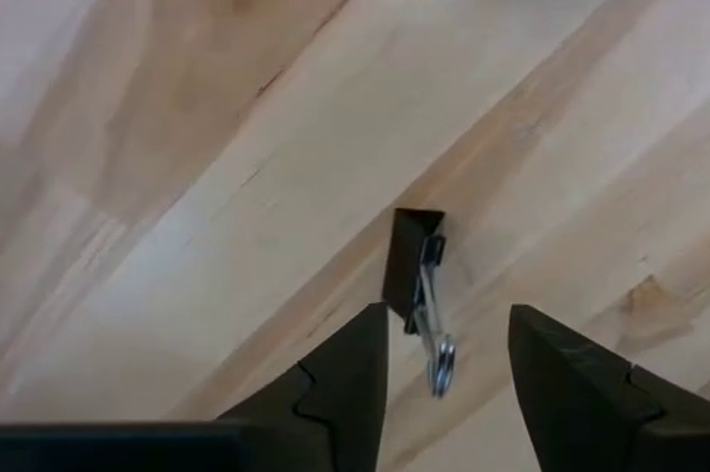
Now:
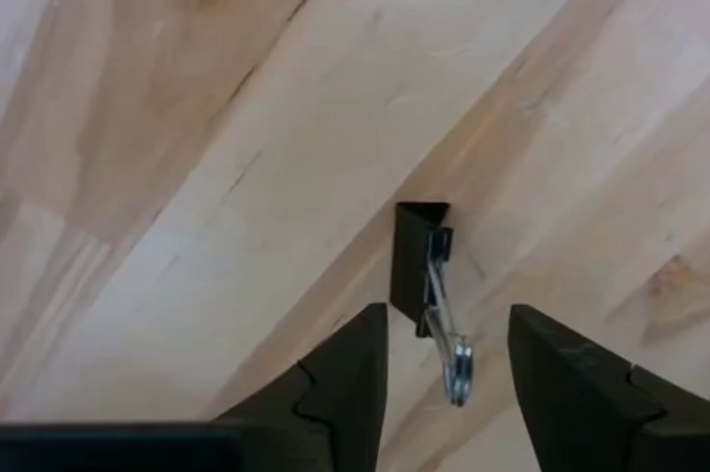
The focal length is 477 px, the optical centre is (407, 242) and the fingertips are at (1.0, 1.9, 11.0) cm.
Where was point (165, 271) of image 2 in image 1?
[176, 256]
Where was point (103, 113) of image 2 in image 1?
[135, 104]
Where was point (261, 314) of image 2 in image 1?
[259, 304]
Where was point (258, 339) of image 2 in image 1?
[253, 327]
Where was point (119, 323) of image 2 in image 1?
[128, 300]
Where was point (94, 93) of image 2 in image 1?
[128, 85]
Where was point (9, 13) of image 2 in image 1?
[58, 10]
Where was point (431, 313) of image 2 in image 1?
[419, 312]
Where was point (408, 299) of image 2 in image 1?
[399, 299]
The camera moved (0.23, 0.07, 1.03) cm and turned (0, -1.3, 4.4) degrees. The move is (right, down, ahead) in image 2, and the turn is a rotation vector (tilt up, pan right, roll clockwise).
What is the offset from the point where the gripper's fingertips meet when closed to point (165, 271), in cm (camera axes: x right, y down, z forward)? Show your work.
In image 1: (176, 256)
Lens distortion: small
Corrected for the turn = (176, 256) rotated by (0, 1.3, -4.4) degrees = (191, 273)
Parallax in x = 191 - 165 = 26 px
Pixels from centre = 191 - 407 = -216 px
Depth = (focal length * move right - pixels from centre * move ahead) / parallax = (477 * 0.23 - (-216) * 1.03) / 26 = (109.71 - (-222.48)) / 26 = 332.19 / 26 = 12.8 cm
Right of the camera = (x - centre x) * depth / focal length = (165 - 407) * 12.8 / 477 = -6.5 cm
Down from the camera = (y - centre y) * depth / focal length = (271 - 242) * 12.8 / 477 = 0.8 cm
From the fingertips = (right, down, depth) - fingertips = (-6.5, 0.8, 12.8) - (1.0, 1.9, 11.0) = (-7.5, -1.1, 1.8) cm
Would closing now pinch that exact spot? no
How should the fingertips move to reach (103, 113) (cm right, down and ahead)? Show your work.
In image 1: (135, 104)
Lens distortion: small
Corrected for the turn = (135, 104) rotated by (0, 1.3, -4.4) degrees = (140, 126)
Parallax in x = 140 - 103 = 37 px
Pixels from centre = 140 - 407 = -267 px
Depth = (focal length * move right - pixels from centre * move ahead) / parallax = (477 * 0.23 - (-267) * 1.03) / 37 = (109.71 - (-275.01)) / 37 = 384.72 / 37 = 10.4 cm
Right of the camera = (x - centre x) * depth / focal length = (103 - 407) * 10.4 / 477 = -6.6 cm
Down from the camera = (y - centre y) * depth / focal length = (113 - 242) * 10.4 / 477 = -2.8 cm
From the fingertips = (right, down, depth) - fingertips = (-6.6, -2.8, 10.4) - (1.0, 1.9, 11.0) = (-7.6, -4.7, -0.6) cm
Would closing now pinch that exact spot? no
